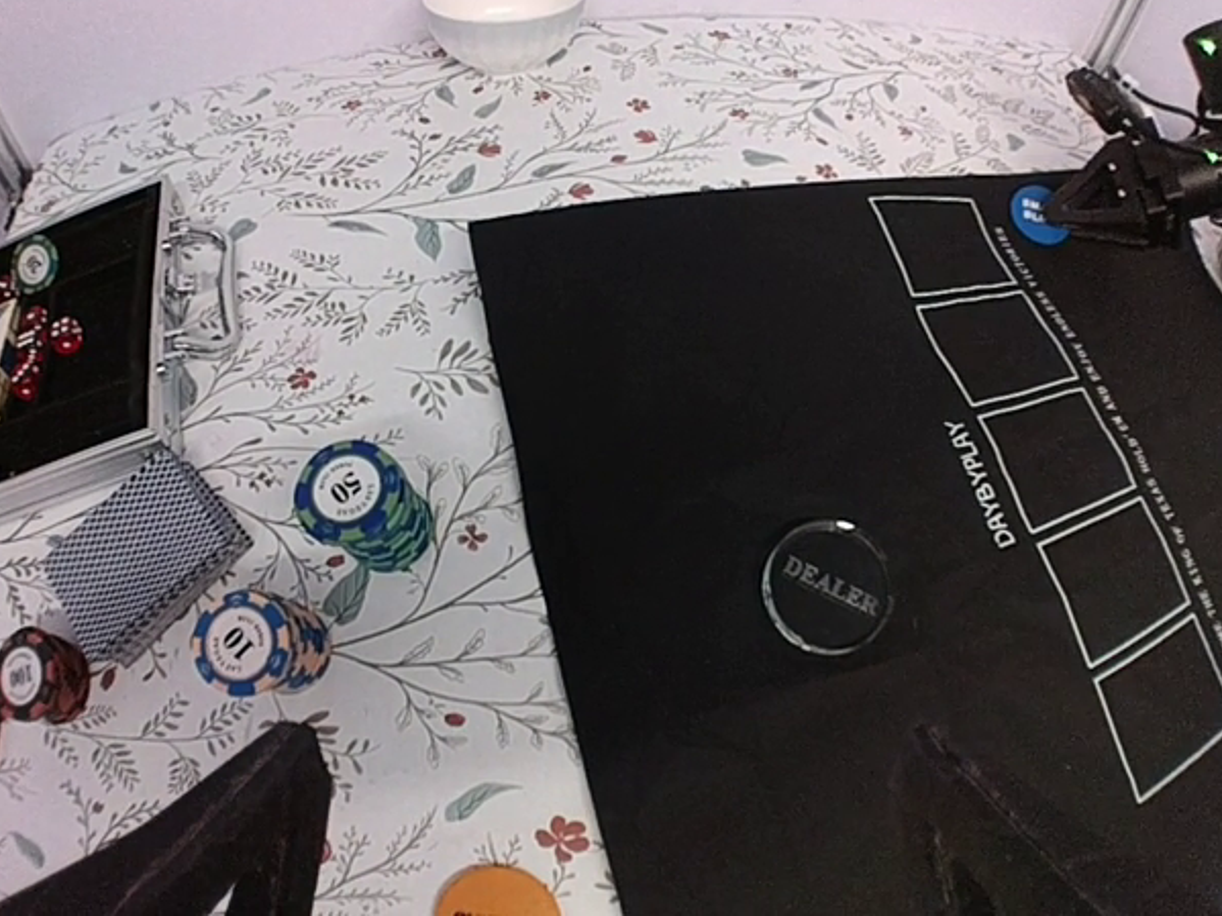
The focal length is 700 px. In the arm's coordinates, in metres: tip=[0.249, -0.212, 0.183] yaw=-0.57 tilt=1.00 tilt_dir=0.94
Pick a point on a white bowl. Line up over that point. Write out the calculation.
White bowl: at (494, 23)
Spot straight below the gripper: (569, 787)
Offset right in the picture ≈ -0.065 m
Offset up in the picture ≈ 0.429 m
Picture right, in the arm's axes = (cos(yaw), sin(yaw)) = (cos(-0.57), sin(-0.57)) = (0.842, -0.540)
Picture up, in the arm's axes = (-sin(yaw), cos(yaw)) = (0.540, 0.842)
Move = offset right * picture right + offset up * picture up = -0.065 * (0.842, -0.540) + 0.429 * (0.540, 0.842) = (0.177, 0.396) m
New position = tip + move = (0.249, -0.212) + (0.177, 0.396) = (0.426, 0.184) m
Length of the move = sqrt(0.177^2 + 0.396^2) = 0.434 m
Already lined up (within 0.02 m)? 0.434 >= 0.02, so no
